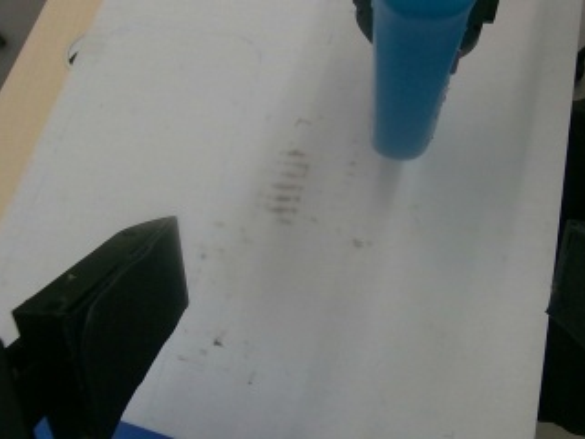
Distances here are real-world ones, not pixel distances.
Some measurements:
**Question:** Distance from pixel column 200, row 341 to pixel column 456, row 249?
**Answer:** I get 23.0 centimetres.

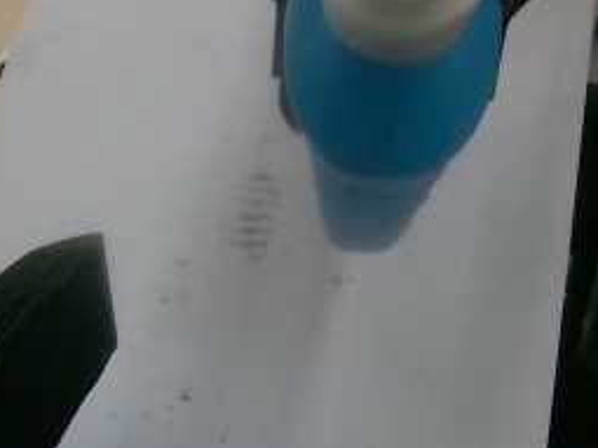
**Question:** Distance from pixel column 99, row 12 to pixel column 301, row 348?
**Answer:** I get 35.9 centimetres.

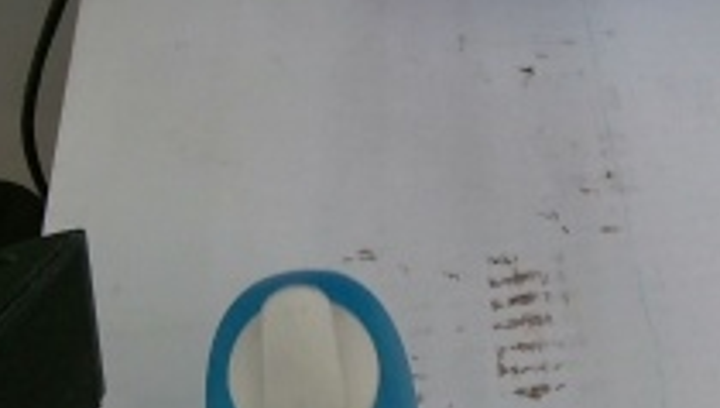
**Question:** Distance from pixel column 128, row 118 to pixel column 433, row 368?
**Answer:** I get 21.0 centimetres.

